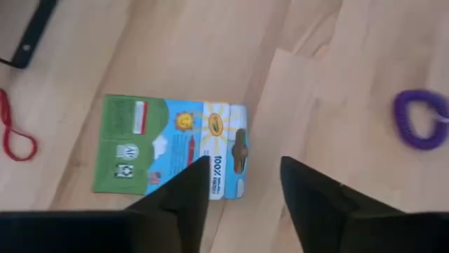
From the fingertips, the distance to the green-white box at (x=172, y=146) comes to 7.2 centimetres.
